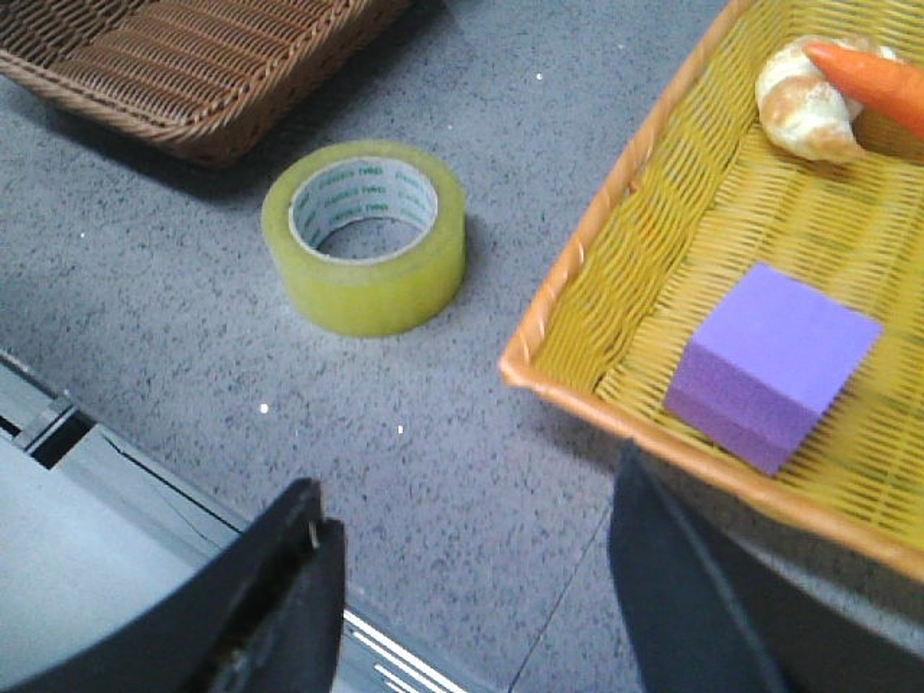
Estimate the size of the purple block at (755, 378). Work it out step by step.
Physical size ≈ 8.1 cm
Endpoints: (713, 439), (817, 290)
Apparent size = √((817 - 713)² + (439 - 290)²) = 182 px
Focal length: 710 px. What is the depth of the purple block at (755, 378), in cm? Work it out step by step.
Depth = focal length × physical size / apparent size = 710 × 8.1 / 182 = 31.6 cm
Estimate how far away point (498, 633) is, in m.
0.307
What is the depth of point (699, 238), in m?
0.417
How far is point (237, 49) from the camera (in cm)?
53.0
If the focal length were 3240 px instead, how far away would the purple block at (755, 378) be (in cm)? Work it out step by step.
Depth = focal length × physical size / apparent size = 3240 × 8.1 / 182 = 144.2 cm
